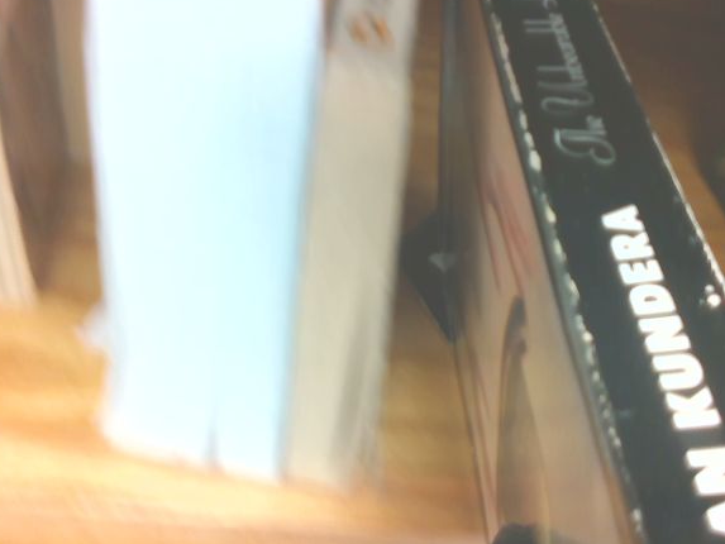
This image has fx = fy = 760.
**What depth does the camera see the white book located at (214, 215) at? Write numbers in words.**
Fifteen centimetres.

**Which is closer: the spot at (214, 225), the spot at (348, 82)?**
The spot at (348, 82).

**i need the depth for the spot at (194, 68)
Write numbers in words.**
Thirteen centimetres.

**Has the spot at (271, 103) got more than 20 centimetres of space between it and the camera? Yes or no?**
No.

